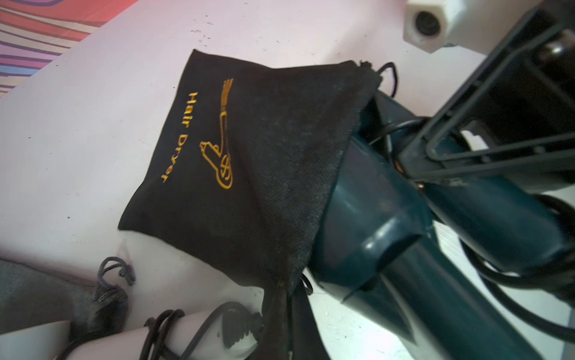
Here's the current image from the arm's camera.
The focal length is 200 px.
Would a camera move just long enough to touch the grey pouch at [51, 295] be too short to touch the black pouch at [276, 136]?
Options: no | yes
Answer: no
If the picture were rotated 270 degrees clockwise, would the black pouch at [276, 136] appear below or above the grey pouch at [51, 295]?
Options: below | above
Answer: above
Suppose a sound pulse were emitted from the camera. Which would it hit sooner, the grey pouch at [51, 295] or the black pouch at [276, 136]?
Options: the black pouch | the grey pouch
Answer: the black pouch
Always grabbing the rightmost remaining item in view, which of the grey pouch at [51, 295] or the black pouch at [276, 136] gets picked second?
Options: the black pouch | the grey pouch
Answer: the grey pouch
